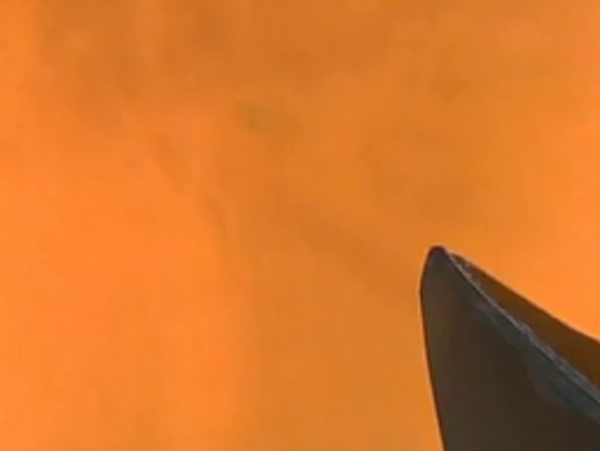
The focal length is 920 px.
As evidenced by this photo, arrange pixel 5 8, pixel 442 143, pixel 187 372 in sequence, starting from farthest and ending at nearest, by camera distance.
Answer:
pixel 187 372
pixel 442 143
pixel 5 8

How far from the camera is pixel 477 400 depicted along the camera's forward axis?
0.124 m

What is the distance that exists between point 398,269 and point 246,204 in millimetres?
49

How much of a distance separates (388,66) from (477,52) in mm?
23

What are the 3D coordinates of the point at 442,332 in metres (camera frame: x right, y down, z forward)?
(0.021, 0.016, 0.142)

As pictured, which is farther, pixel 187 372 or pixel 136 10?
pixel 187 372

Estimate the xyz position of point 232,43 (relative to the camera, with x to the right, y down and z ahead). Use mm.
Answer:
(-17, -46, 231)

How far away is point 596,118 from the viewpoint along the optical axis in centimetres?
25.3

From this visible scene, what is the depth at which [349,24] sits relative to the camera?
232mm

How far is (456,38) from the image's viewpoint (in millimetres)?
237

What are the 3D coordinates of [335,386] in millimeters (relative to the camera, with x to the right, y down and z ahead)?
(10, 48, 284)

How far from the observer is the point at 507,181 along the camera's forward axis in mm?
258

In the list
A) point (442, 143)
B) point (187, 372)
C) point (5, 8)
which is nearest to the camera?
point (5, 8)

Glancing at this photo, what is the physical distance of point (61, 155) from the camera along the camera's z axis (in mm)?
239

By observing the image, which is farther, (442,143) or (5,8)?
(442,143)

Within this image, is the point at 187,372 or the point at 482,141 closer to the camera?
the point at 482,141

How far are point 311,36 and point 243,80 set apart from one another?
0.021m

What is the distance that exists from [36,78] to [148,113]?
0.099 feet

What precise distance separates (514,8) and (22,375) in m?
0.173

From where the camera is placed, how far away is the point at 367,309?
10.72 inches

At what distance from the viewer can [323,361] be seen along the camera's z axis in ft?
0.915

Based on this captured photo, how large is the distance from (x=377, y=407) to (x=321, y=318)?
38 millimetres

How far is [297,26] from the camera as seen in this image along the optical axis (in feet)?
0.757
